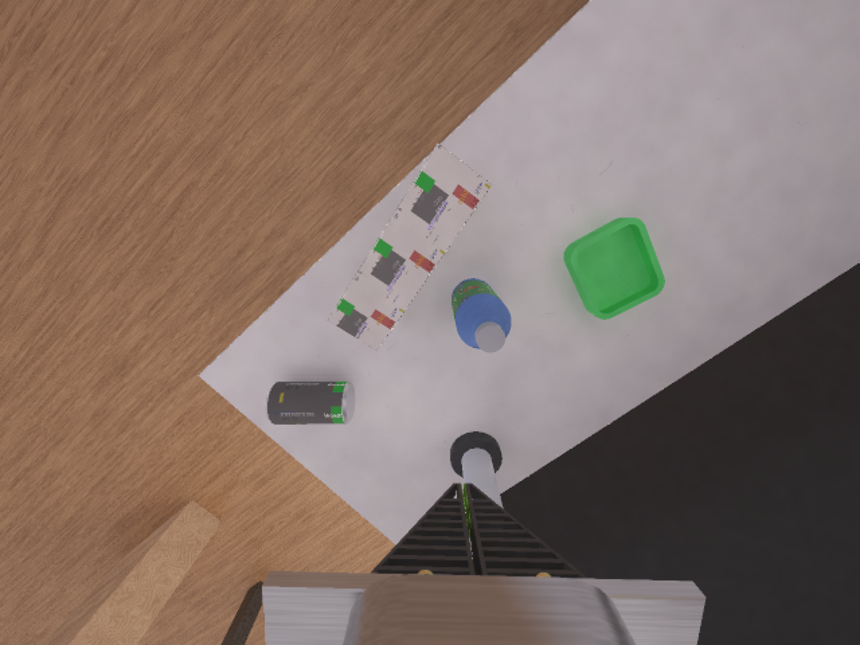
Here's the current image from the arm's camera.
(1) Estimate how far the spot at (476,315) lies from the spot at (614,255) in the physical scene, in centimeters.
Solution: 25.7
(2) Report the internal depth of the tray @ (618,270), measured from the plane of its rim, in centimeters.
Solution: 1.9
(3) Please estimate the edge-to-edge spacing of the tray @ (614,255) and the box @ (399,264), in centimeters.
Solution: 15.3
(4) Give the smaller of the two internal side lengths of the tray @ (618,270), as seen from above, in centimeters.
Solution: 8.9
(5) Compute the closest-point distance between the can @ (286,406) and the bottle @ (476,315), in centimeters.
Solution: 19.9
